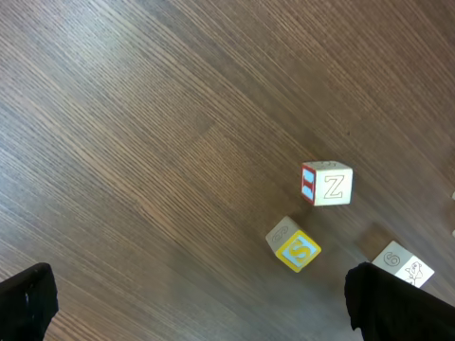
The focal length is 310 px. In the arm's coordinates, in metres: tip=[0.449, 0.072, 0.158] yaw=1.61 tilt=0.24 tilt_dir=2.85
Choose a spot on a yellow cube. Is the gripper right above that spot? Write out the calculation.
Yellow cube: at (295, 247)
Going straight down, the gripper lands at: (190, 166)
Offset right in the picture ≈ 0.086 m
Offset up in the picture ≈ -0.062 m
Picture right, in the arm's axes = (cos(yaw), sin(yaw)) = (cos(1.61), sin(1.61)) = (-0.039, 0.999)
Picture up, in the arm's axes = (-sin(yaw), cos(yaw)) = (-0.999, -0.039)
Move = offset right × picture right + offset up × picture up = 0.086 × (-0.039, 0.999) + (-0.062) × (-0.999, -0.039) = (0.059, 0.088) m
New position = tip + move = (0.449, 0.072) + (0.059, 0.088) = (0.508, 0.160) m
Distance to move = √(0.059² + 0.088²) = 0.106 m
Lined up (within 0.02 m)? 0.106 ≥ 0.02, so no
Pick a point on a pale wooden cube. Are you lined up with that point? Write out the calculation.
Pale wooden cube: at (396, 260)
Going straight down, the gripper lands at: (190, 166)
Offset right in the picture ≈ 0.187 m
Offset up in the picture ≈ -0.083 m
Picture right, in the arm's axes = (cos(yaw), sin(yaw)) = (cos(1.61), sin(1.61)) = (-0.039, 0.999)
Picture up, in the arm's axes = (-sin(yaw), cos(yaw)) = (-0.999, -0.039)
Move = offset right × picture right + offset up × picture up = 0.187 × (-0.039, 0.999) + (-0.083) × (-0.999, -0.039) = (0.076, 0.190) m
New position = tip + move = (0.449, 0.072) + (0.076, 0.190) = (0.525, 0.262) m
Distance to move = √(0.076² + 0.190²) = 0.205 m
Lined up (within 0.02 m)? 0.205 ≥ 0.02, so no
